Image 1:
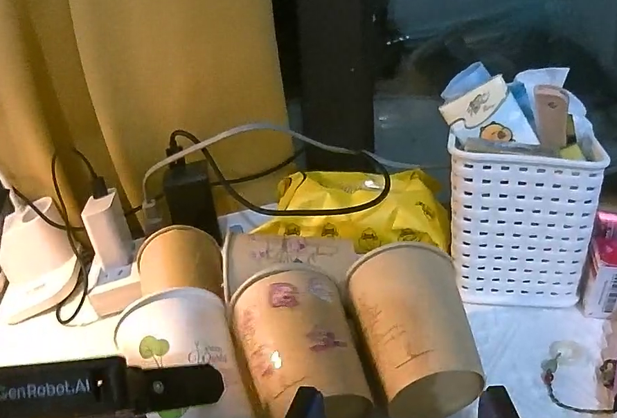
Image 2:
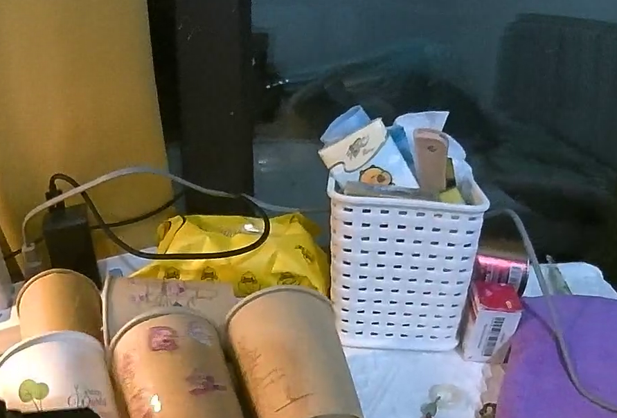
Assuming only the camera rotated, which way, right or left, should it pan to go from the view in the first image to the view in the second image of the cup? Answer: right
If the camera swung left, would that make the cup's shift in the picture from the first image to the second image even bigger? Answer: no
